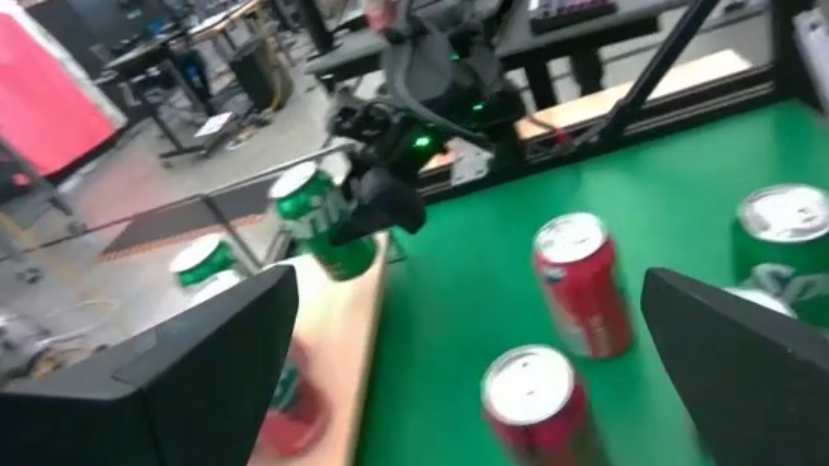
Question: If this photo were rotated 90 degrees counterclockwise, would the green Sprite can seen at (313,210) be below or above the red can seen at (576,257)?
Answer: Below.

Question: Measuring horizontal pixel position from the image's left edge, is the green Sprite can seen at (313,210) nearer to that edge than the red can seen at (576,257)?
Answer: Yes.

